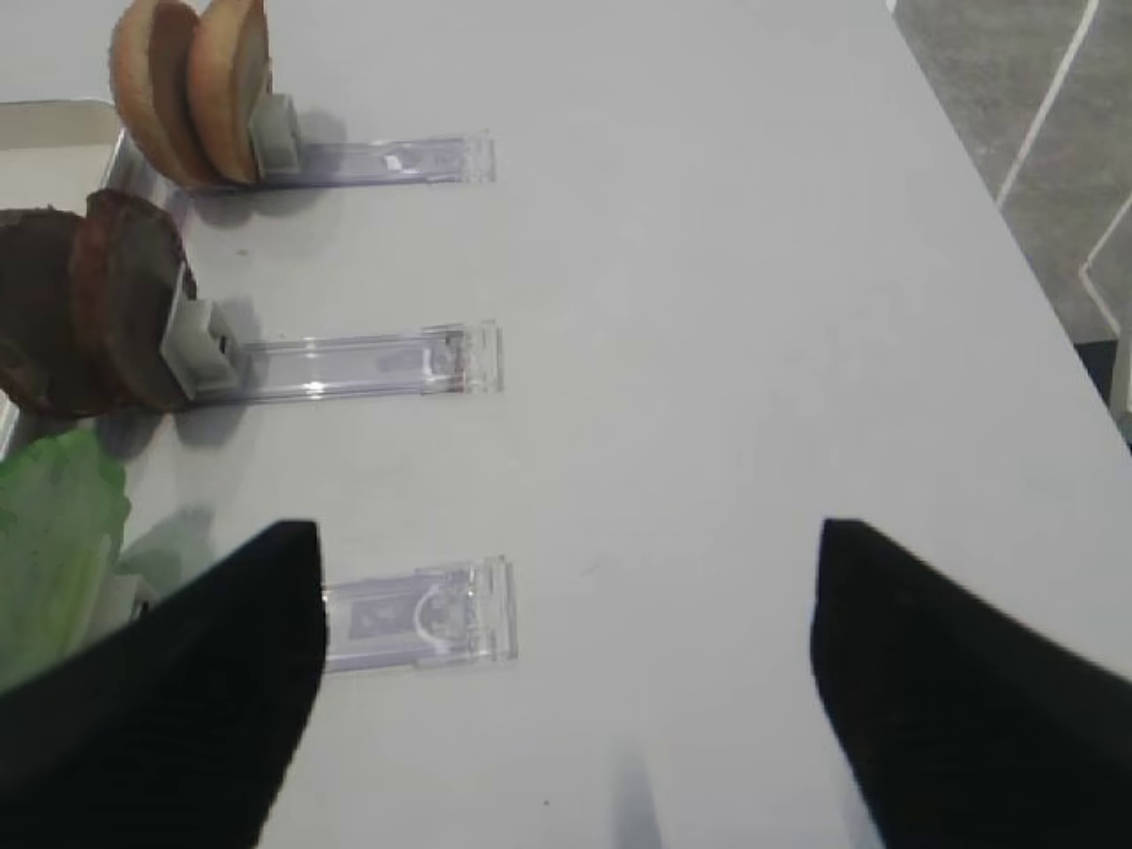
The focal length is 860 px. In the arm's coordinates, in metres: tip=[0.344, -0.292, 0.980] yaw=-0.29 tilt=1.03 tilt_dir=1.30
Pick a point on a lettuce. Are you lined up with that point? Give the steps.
Lettuce: pixel (53, 531)
Where the gripper would land if lowered straight down: below the image
Gap right in the image ≈ -0.165 m
Gap up in the image ≈ 0.078 m
Image right, in the arm's axes = (cos(yaw), sin(yaw)) = (cos(-0.29), sin(-0.29)) = (0.958, -0.286)
Image up, in the arm's axes = (-sin(yaw), cos(yaw)) = (0.286, 0.958)
Move = gap right × image right + gap up × image up = -0.165 × (0.958, -0.286) + 0.078 × (0.286, 0.958) = (-0.136, 0.122) m
Goal = tip + move = (0.344, -0.292) + (-0.136, 0.122) = (0.208, -0.170) m
Distance to move = √((-0.136)² + 0.122²) = 0.183 m
Lined up (within 0.02 m)? 0.183 ≥ 0.02, so no
